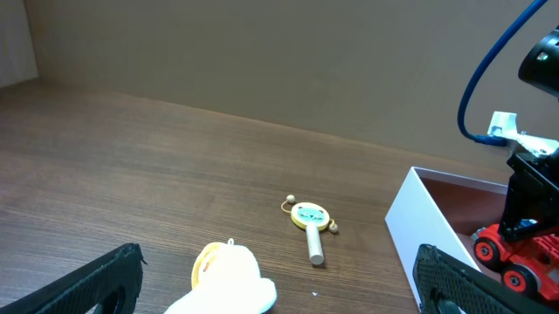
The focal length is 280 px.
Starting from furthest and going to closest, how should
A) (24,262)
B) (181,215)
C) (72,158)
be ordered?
(72,158)
(181,215)
(24,262)

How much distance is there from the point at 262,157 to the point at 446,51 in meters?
0.398

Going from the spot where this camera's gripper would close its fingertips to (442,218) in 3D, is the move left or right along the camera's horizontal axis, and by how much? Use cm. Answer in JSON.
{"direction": "right", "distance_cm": 15.8}

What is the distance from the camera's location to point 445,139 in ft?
2.020

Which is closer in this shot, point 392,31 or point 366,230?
point 366,230

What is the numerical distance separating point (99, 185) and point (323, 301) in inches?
11.78

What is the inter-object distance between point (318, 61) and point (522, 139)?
1.163 feet

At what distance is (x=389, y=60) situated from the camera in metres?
0.543

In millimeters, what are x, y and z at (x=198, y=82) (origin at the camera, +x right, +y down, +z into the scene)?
(-172, -157, 591)

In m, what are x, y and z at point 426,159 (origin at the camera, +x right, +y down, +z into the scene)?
(0.316, 0.003, 0.614)

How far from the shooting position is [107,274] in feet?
0.251

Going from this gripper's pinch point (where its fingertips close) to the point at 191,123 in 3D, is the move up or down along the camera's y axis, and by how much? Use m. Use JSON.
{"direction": "up", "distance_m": 0.100}

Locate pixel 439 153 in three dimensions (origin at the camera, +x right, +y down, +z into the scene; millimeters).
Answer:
(356, -9, 633)

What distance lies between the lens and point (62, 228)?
28.7cm

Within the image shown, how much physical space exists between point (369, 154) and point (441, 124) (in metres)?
0.174

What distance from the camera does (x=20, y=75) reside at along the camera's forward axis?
56.2cm

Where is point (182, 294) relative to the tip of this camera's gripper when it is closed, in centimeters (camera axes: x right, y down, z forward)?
(-8.7, 8.8, 15.6)

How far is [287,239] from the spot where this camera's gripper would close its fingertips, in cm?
24.8

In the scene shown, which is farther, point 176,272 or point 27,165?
point 27,165

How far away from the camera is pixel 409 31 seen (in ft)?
1.691

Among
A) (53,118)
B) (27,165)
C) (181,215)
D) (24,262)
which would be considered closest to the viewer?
(24,262)

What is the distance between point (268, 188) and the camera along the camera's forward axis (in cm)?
41.4

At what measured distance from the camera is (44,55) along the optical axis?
58.3 cm

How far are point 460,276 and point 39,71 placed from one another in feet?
2.636

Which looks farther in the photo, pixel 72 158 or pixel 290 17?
pixel 290 17

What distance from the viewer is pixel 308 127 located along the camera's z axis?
62.4 centimetres

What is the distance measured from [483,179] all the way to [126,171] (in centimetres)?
66.3
